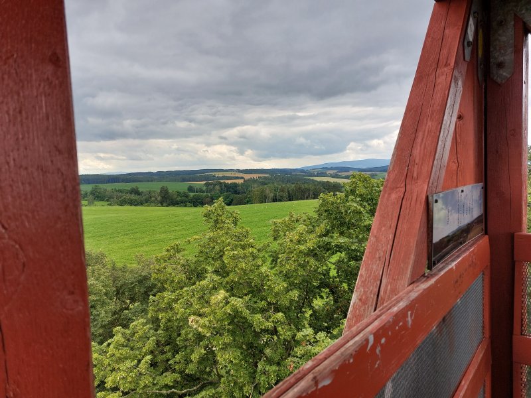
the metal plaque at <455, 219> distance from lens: 1160 millimeters.
